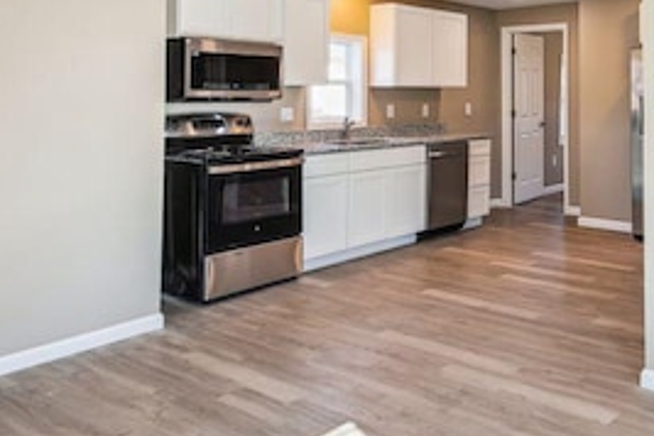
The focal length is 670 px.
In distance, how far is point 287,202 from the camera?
192 inches

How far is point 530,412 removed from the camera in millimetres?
2805

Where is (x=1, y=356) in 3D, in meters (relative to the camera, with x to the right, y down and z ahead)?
(-1.47, 0.62, 3.83)

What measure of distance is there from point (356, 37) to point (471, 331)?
3369mm

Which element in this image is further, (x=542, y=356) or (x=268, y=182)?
(x=268, y=182)

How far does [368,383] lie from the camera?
327 centimetres

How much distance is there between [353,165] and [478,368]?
2456mm

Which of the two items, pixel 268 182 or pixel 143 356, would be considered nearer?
pixel 143 356

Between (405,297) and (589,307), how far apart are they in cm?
120

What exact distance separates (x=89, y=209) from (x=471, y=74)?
456 cm

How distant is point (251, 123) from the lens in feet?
17.7

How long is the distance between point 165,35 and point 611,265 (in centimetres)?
351

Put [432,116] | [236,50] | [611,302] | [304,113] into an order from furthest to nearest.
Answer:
[432,116] → [304,113] → [236,50] → [611,302]

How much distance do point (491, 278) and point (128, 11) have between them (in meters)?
2.88

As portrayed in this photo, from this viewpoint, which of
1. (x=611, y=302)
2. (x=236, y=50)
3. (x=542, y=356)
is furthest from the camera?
(x=236, y=50)

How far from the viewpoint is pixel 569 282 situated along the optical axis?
453 cm

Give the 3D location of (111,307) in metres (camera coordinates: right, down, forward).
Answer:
(-1.09, 0.45, 4.16)

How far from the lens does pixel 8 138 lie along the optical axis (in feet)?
12.2

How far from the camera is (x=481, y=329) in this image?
12.5 ft

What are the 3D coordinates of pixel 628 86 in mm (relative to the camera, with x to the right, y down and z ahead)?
(2861, -1228, 5800)

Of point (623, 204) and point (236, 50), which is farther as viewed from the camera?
point (623, 204)

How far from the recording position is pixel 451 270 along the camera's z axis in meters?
5.06

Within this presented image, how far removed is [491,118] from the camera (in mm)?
7537
